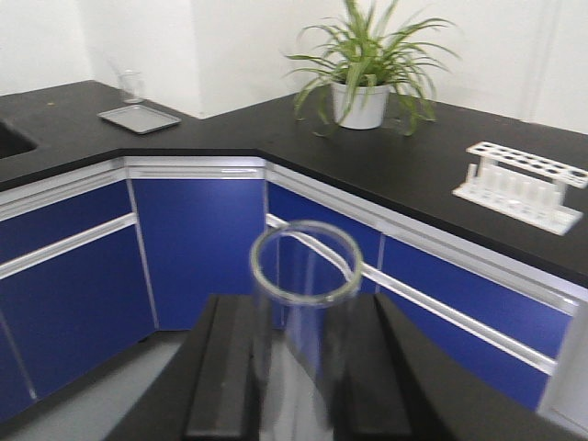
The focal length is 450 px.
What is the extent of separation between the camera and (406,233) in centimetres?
98.7

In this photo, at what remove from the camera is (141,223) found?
132.9 centimetres

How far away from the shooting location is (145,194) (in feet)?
4.205

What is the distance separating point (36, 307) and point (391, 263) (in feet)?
2.990

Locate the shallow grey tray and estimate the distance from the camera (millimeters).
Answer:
[137, 118], 1376 millimeters

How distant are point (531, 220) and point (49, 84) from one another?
5.448ft

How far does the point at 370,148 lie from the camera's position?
1196mm

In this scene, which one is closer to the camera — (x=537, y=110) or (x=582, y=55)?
(x=582, y=55)

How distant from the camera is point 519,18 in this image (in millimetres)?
1315

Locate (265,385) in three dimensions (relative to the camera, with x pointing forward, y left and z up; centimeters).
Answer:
(9.3, 0.5, -3.7)

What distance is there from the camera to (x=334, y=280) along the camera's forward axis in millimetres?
96

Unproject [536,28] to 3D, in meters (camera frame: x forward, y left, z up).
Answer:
(1.293, -0.689, 0.504)

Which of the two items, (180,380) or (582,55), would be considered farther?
(582,55)

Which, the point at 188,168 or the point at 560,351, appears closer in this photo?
the point at 560,351

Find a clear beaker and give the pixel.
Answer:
[132,84]

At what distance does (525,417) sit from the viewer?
66mm

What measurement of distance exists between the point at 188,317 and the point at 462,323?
895 millimetres

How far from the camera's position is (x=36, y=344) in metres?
1.217

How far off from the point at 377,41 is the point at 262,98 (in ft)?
1.404
